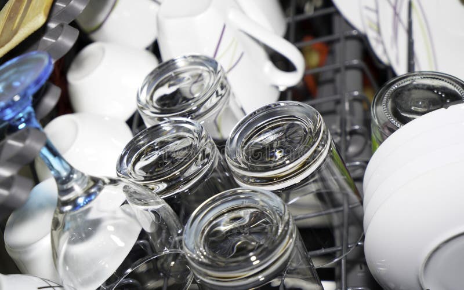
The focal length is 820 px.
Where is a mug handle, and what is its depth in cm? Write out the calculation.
Position in the image: (274, 45)
Edges: (234, 7), (299, 81)
Size in the image = √((299 − 234)² + (81 − 7)²) = 98 px
Actual size ≈ 7.3 cm
Distance = focal length × actual size / size in the image = 820 × 7.3 / 98 = 61.1 cm
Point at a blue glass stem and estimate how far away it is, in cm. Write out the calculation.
Position in the image: (53, 158)
Edges: (21, 113), (75, 194)
Size in the image = √((75 − 21)² + (194 − 113)²) = 97 px
Actual size ≈ 5.1 cm
Distance = focal length × actual size / size in the image = 820 × 5.1 / 97 = 43.1 cm
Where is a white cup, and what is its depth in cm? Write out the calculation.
Position in the image: (33, 232)
Edges: (24, 288), (42, 182)
Size in the image = √((42 − 24)² + (288 − 182)²) = 108 px
Actual size ≈ 6.7 cm
Distance = focal length × actual size / size in the image = 820 × 6.7 / 108 = 50.9 cm
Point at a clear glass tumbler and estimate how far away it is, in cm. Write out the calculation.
Position in the image: (300, 174)
Edges: (253, 112), (352, 247)
Size in the image = √((352 − 253)² + (247 − 112)²) = 167 px
Actual size ≈ 9.6 cm
Distance = focal length × actual size / size in the image = 820 × 9.6 / 167 = 47.1 cm
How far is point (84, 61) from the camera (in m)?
0.63
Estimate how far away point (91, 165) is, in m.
0.55
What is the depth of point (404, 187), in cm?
41.2
